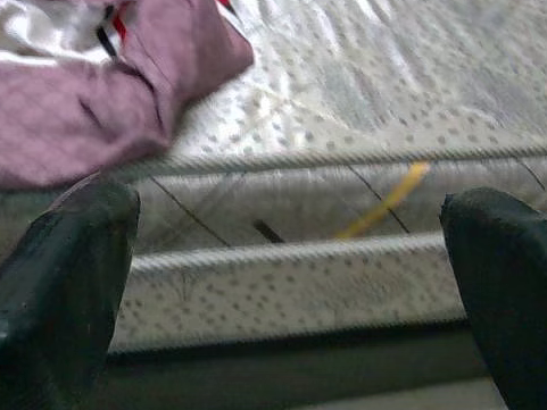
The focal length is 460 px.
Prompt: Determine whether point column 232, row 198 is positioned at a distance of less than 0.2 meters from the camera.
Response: No.

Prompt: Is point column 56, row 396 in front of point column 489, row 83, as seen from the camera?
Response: Yes.

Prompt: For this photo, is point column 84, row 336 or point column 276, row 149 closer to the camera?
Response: Point column 84, row 336.

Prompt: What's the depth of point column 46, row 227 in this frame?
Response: Approx. 0.070 meters.

